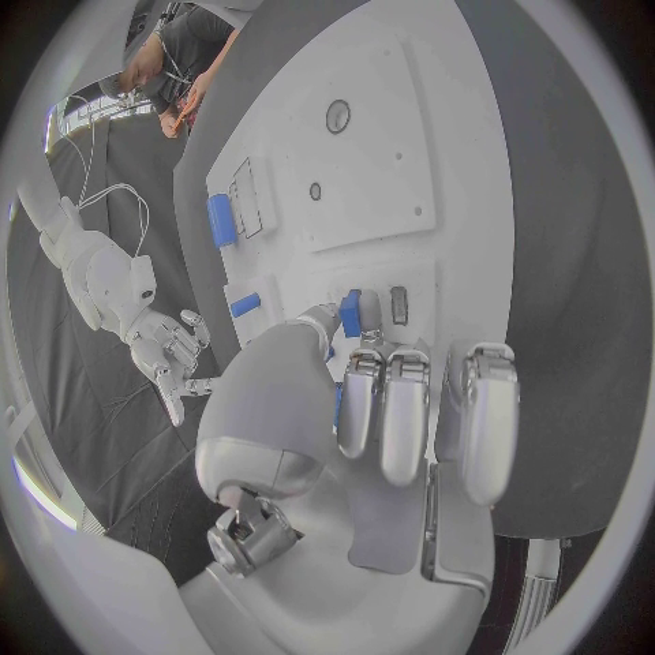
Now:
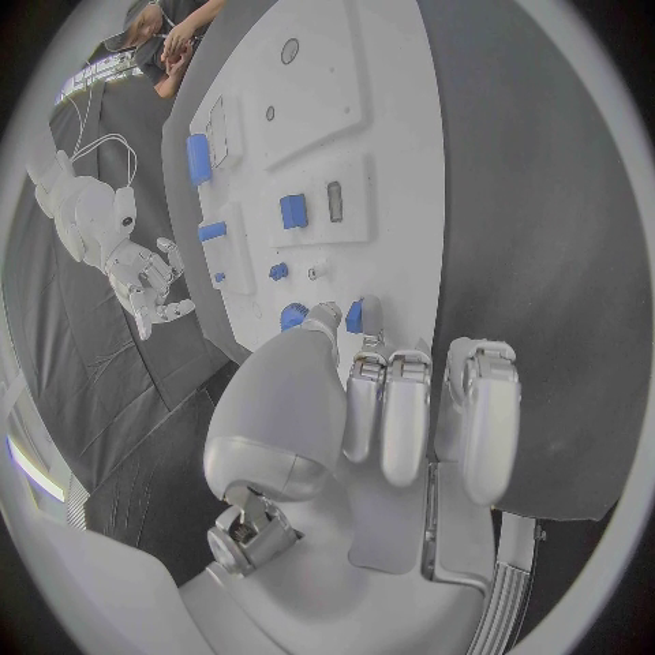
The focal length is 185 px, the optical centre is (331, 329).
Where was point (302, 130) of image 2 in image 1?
[359, 220]
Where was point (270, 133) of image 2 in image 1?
[316, 214]
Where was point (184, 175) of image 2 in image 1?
[202, 228]
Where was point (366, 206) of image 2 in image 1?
[434, 316]
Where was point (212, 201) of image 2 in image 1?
[238, 266]
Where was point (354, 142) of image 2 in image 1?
[420, 243]
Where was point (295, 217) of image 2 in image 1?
[356, 321]
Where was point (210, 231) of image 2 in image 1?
[242, 306]
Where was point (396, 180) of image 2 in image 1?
[464, 291]
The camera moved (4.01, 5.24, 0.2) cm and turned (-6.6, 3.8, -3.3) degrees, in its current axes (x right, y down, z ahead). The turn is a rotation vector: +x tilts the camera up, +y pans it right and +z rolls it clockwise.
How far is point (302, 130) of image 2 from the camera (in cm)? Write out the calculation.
Same point in image 1: (359, 220)
Lens distortion: too large to triangulate
Depth ≈ 11.6 cm
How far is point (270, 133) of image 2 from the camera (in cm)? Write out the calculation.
Same point in image 1: (316, 214)
Lens distortion: too large to triangulate
Depth ≈ 13.1 cm
